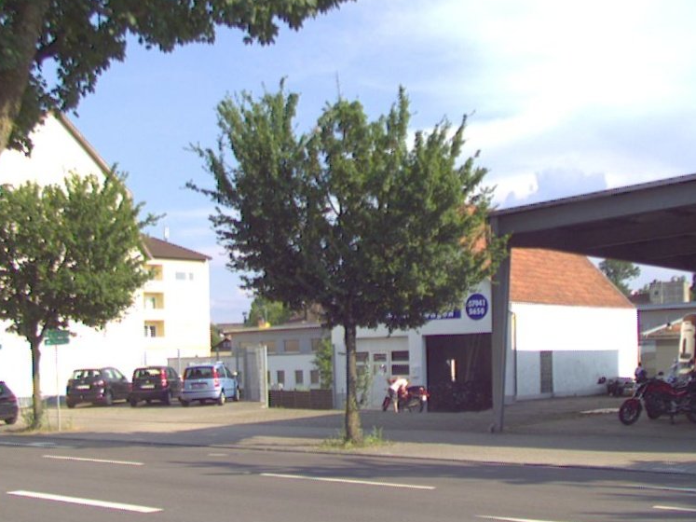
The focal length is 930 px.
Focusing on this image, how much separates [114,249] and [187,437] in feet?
20.1

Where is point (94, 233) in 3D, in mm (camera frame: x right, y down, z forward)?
(-6781, -685, 24883)

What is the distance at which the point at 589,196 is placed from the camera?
1940cm

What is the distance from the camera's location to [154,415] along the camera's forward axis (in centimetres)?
3199

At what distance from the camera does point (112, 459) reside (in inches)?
707

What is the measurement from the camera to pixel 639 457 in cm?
1558

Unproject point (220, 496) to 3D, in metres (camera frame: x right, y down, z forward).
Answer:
(-1.64, 2.93, 11.67)

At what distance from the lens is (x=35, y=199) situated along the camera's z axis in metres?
25.8

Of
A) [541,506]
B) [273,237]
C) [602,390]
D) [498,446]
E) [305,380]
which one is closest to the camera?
[541,506]

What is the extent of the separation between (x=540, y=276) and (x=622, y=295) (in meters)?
6.16

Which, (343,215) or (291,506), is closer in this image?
(291,506)

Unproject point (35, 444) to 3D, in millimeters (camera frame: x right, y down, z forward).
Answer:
(-7994, 4536, 23241)

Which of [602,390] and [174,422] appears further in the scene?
[602,390]

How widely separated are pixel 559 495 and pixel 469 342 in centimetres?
2604

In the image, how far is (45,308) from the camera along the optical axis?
2866 centimetres

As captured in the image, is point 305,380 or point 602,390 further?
point 305,380

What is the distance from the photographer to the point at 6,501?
11.4 m

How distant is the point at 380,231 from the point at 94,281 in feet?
32.3

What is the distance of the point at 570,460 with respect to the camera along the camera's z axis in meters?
15.3

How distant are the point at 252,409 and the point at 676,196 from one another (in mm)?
19331

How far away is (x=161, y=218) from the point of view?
27.1 meters

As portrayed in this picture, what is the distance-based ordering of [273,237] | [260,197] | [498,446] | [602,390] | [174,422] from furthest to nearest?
[602,390] > [174,422] > [273,237] > [260,197] > [498,446]

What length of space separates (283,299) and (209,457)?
11.8 feet
